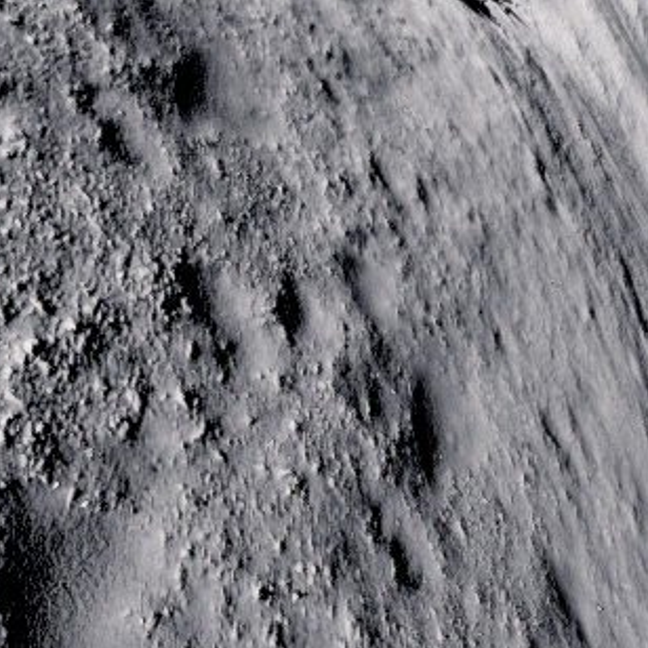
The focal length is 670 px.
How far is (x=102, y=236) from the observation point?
4.92 meters

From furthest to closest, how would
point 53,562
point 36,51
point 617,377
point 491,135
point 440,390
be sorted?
point 491,135 → point 617,377 → point 440,390 → point 36,51 → point 53,562

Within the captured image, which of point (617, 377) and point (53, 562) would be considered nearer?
point (53, 562)

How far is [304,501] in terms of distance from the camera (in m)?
5.36

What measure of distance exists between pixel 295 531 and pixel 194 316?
66.6 inches

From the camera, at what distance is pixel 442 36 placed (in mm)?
15483

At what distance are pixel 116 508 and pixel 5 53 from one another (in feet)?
10.6

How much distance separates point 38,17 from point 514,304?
753 cm

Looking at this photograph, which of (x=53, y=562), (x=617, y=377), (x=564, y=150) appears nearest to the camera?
(x=53, y=562)

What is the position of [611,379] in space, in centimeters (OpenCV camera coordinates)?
(537, 100, 1233)

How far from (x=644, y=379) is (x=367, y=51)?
9098 mm

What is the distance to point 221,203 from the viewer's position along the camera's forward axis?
6.04 metres

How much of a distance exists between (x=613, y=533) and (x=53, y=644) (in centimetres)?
776

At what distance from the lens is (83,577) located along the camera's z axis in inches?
157

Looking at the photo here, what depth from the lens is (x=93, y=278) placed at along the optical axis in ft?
15.5

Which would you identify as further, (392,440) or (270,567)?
(392,440)

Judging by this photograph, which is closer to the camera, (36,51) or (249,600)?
(249,600)

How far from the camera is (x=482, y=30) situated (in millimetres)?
19734

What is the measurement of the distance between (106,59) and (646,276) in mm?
18312

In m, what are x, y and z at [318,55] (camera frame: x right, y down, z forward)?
(-0.07, -3.78, 9.03)

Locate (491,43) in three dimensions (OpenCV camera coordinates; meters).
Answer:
(5.25, -8.79, 19.45)

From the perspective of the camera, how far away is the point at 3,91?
15.6ft

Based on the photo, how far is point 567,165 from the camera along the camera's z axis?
59.8 feet
